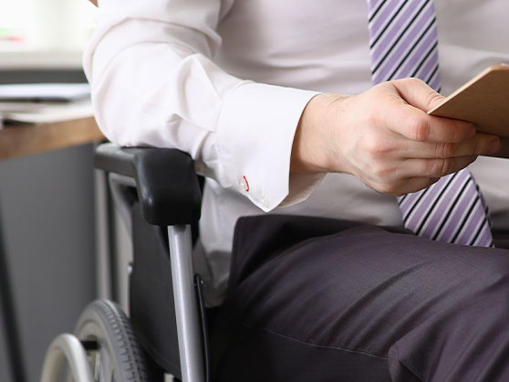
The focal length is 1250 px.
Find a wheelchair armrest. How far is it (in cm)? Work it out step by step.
Position in the image: (157, 181)
Edge pixels: (101, 143), (199, 211)
Size in pixels = √((199 − 101)² + (211 − 143)²) = 119 px
True size ≈ 9.5 cm
Depth = focal length × true size ÷ size in pixels = 1250 × 9.5 ÷ 119 = 99.8 cm
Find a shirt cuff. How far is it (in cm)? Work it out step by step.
Position in the image: (262, 144)
Edge pixels: (254, 82), (269, 210)
Size in pixels = √((269 − 254)² + (210 − 82)²) = 129 px
True size ≈ 11.0 cm
Depth = focal length × true size ÷ size in pixels = 1250 × 11.0 ÷ 129 = 106.6 cm
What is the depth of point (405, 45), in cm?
115.1
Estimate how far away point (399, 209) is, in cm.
119.1
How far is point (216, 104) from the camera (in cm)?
109.2
